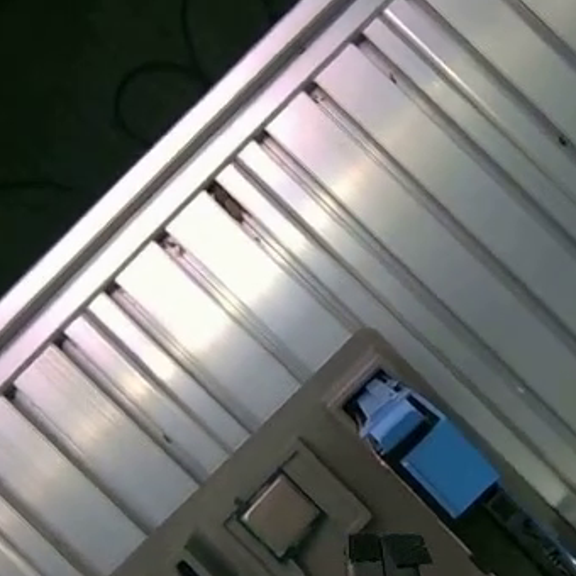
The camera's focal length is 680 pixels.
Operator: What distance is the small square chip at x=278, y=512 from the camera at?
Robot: 356mm
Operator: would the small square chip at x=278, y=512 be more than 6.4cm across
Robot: nope
